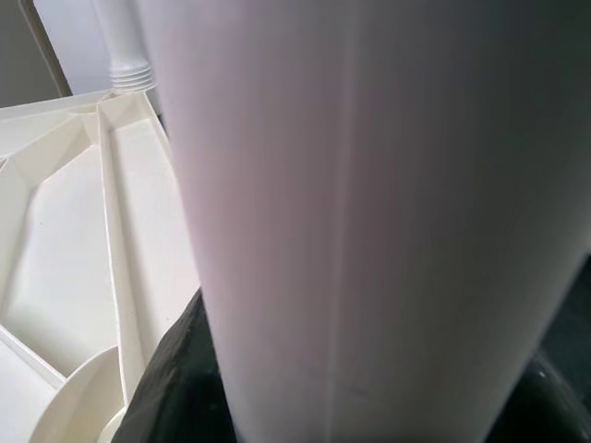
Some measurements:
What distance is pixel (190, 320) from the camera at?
Depth: 6.6 centimeters.
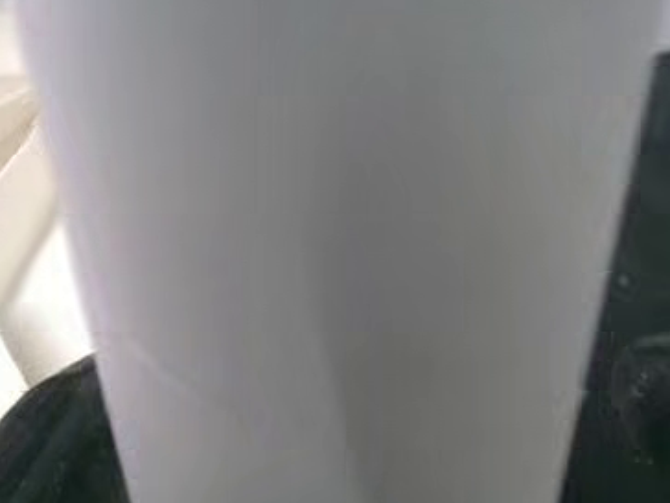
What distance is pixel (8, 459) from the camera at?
Depth: 6.6 centimeters.
